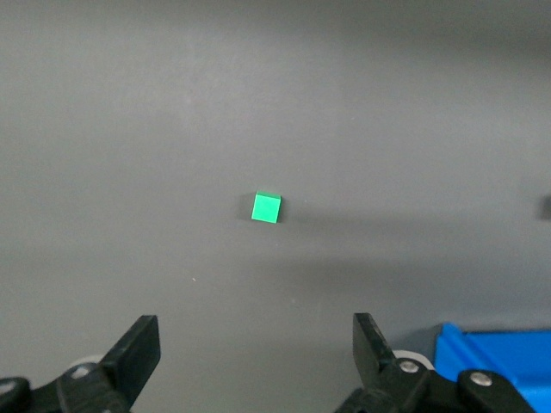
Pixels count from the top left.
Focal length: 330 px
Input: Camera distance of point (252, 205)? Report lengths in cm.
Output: 49.8 centimeters
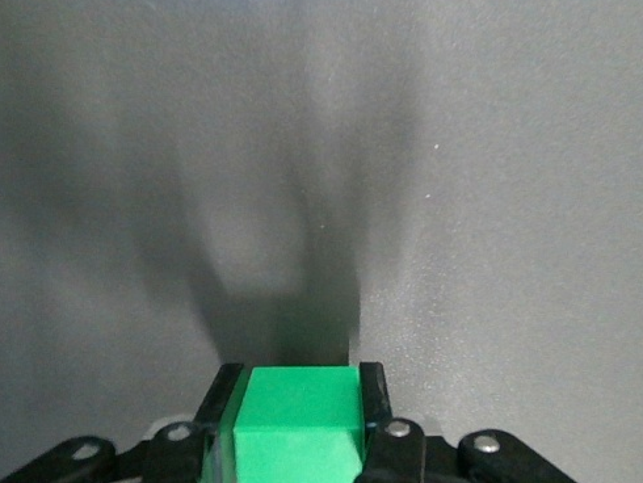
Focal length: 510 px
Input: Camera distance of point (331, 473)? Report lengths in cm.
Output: 13.0 centimeters
